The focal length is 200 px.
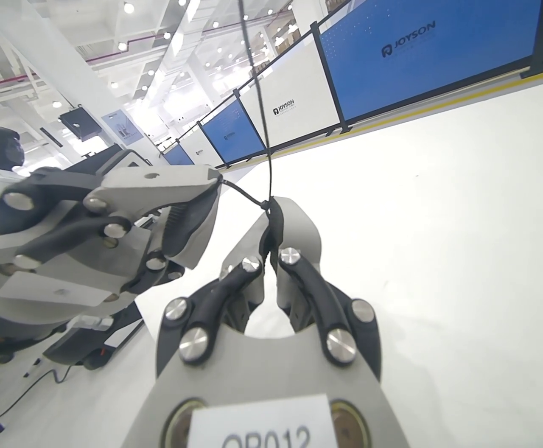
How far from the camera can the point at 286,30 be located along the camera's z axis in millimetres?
7257

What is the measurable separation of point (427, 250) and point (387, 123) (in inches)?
84.52

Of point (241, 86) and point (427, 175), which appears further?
point (241, 86)

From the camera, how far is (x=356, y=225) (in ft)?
0.852

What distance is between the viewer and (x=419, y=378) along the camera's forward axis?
0.411ft

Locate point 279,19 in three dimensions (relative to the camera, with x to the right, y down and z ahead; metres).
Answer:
(0.127, -7.232, 7.105)

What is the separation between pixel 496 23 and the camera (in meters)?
1.285

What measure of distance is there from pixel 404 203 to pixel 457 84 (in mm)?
2239

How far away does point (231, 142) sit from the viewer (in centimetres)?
348.3

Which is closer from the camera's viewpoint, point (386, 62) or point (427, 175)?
point (427, 175)

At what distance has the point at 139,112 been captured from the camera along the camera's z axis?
265.79 inches

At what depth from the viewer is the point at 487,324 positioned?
130mm

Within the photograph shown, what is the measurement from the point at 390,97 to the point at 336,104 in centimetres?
54.9

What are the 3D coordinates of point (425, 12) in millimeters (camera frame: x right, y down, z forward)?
(1137, -1528, 1451)

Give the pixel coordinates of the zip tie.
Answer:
[259,99]

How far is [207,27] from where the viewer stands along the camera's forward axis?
259.27 inches

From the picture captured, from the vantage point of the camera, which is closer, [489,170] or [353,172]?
[489,170]

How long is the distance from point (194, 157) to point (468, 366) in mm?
4764
